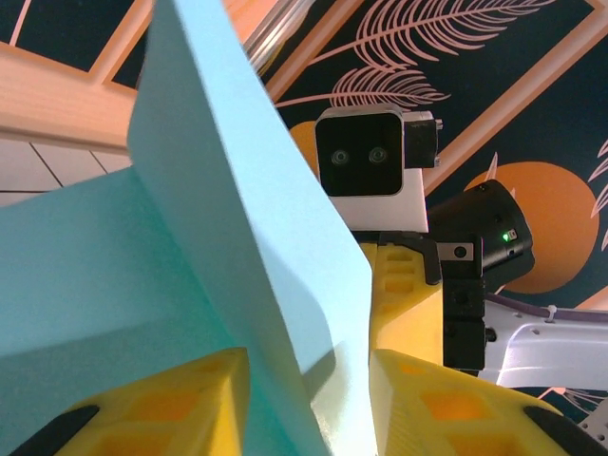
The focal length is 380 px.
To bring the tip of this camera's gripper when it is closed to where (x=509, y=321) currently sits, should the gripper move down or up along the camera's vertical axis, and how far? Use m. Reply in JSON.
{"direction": "down", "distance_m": 0.038}

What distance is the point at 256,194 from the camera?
80 millimetres

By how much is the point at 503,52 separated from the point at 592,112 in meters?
0.172

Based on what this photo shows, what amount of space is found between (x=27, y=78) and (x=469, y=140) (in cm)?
69.3

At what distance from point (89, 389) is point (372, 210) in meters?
0.145

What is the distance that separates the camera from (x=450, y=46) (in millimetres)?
665

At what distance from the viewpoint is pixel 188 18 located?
6.6 cm

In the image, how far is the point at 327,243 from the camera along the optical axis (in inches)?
3.81

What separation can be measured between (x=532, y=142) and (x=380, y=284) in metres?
0.636

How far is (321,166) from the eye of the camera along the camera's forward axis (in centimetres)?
19.2

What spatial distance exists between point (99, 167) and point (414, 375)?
0.662 meters

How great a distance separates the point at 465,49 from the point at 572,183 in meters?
0.293

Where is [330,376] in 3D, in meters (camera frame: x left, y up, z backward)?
(-0.007, -0.039, -0.099)

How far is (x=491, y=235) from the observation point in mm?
245

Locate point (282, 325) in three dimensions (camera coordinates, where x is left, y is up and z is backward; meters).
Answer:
(0.005, -0.023, -0.089)

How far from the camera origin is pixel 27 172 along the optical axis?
49.0 cm

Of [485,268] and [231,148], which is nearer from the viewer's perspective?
[231,148]

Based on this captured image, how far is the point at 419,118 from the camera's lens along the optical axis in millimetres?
178

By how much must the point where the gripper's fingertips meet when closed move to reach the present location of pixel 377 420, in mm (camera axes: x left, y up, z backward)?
(-17, -12, 3)

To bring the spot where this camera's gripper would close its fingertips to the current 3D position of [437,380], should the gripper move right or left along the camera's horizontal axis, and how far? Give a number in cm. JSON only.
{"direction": "right", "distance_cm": 2.5}

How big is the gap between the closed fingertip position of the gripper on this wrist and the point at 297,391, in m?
0.009

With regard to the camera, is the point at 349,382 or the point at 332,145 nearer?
the point at 349,382

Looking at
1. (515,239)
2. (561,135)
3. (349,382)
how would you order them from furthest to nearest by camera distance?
1. (561,135)
2. (515,239)
3. (349,382)

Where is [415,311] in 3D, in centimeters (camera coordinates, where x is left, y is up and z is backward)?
(-3.8, -2.7, -12.7)

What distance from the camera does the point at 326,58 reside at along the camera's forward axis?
29.34 inches

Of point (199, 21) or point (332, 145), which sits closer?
point (199, 21)

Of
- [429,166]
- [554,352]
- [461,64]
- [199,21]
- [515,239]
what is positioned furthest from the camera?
[461,64]
